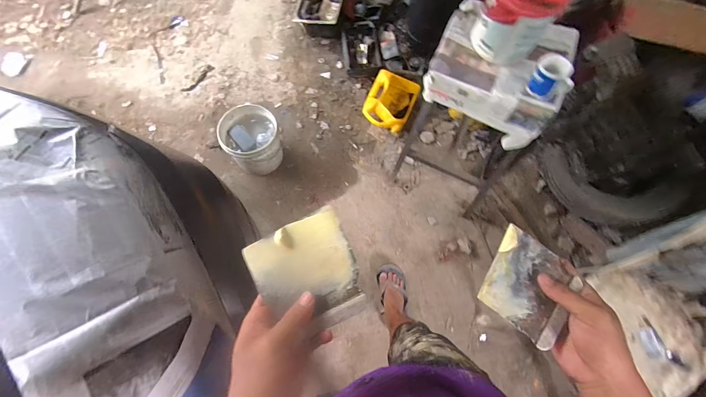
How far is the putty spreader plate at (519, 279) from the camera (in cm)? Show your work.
Edges: (491, 264), (567, 321)
Actual size ≈ 11.6 cm
Size in pixels = √((567 - 491)² + (321 - 264)²) = 95 px
Focal length ≈ 310 px
Distance from the camera = focal length · actual size / size in pixels = 310 · 11.6 / 95 = 37.9 cm
